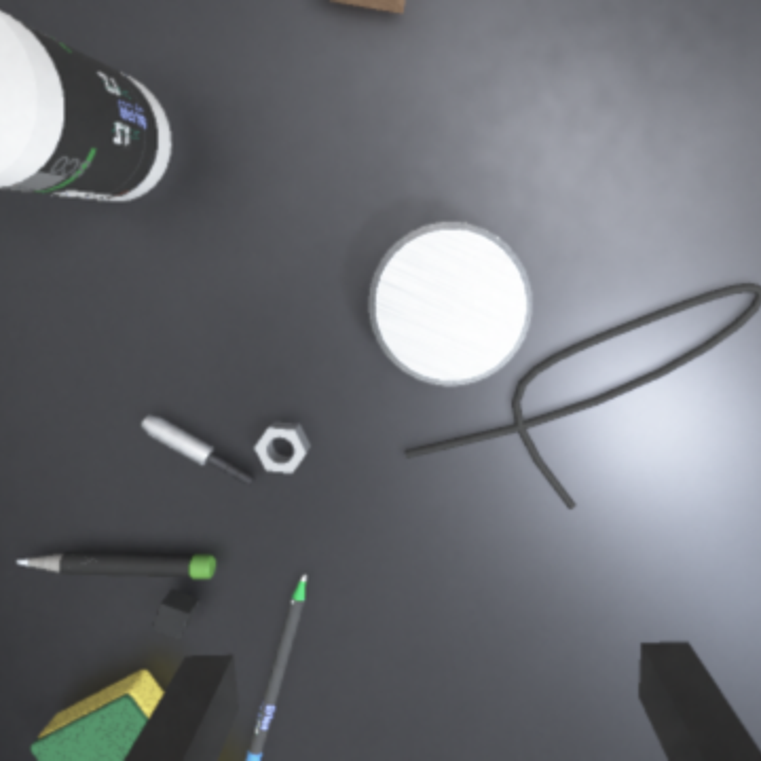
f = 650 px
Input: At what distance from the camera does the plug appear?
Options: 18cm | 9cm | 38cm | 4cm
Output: 38cm
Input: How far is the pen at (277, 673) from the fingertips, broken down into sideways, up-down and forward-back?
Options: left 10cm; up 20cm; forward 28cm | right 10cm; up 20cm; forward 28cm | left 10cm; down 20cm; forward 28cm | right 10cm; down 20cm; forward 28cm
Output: left 10cm; down 20cm; forward 28cm
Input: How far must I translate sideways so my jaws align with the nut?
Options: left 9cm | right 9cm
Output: left 9cm
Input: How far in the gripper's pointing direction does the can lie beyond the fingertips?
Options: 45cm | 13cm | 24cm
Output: 24cm
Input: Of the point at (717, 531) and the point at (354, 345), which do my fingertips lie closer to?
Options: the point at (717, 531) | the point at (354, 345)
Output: the point at (354, 345)
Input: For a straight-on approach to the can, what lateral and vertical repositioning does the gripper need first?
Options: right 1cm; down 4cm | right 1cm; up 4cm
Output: right 1cm; up 4cm
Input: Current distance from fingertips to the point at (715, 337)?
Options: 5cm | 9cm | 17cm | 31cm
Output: 31cm
